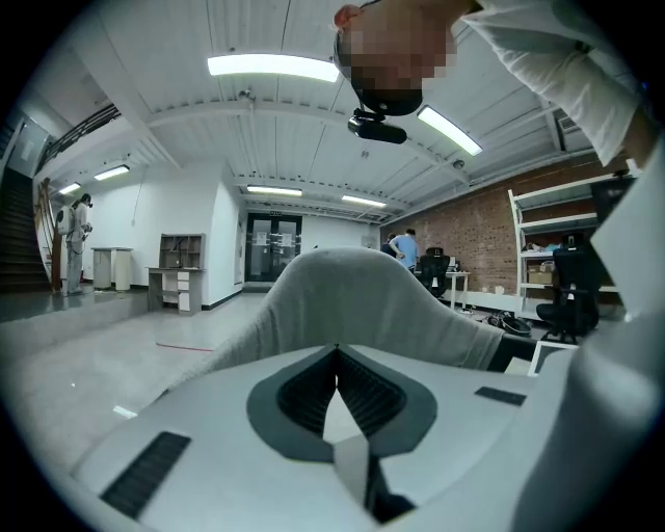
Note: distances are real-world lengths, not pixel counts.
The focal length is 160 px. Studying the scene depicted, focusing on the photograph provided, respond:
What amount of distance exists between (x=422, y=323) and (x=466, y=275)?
3.37 metres

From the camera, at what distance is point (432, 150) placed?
1996 millimetres

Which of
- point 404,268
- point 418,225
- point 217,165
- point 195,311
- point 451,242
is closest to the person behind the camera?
point 404,268

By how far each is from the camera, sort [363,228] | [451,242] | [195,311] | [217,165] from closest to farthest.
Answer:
[195,311]
[217,165]
[451,242]
[363,228]

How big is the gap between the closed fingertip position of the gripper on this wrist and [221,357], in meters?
0.15

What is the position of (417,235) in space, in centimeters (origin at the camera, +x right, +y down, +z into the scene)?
(236.0, -91.5, 398.4)

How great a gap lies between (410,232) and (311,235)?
2694 millimetres

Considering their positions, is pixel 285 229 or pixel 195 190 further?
pixel 285 229

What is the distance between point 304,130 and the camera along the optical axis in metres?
1.86

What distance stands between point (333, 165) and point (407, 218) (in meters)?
2.78

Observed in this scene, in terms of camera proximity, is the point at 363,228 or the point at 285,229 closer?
the point at 285,229

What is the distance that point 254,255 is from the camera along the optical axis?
405.3 centimetres

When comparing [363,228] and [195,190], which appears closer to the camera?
[195,190]

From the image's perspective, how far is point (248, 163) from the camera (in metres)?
2.55

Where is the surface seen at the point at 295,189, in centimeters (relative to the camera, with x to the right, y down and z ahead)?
(-76.0, -163.9, 300.9)

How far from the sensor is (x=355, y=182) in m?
3.38

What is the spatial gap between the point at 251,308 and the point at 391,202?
14.051 feet

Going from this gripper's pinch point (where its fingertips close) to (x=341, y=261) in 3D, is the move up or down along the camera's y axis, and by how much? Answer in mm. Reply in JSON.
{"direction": "up", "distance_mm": 68}

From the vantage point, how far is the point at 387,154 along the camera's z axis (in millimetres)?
2322

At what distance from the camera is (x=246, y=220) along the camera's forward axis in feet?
13.21

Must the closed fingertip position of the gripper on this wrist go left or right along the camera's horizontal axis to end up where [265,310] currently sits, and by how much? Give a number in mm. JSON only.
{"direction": "left", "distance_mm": 114}

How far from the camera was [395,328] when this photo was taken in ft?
1.02

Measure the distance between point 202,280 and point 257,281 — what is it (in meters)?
1.93

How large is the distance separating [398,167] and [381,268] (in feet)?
10.87

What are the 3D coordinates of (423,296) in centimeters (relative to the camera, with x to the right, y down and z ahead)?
(19.9, 6.2, 31.0)

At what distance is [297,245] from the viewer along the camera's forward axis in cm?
439.2

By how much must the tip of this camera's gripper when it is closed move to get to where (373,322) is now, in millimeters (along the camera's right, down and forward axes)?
(79, 62, 204)
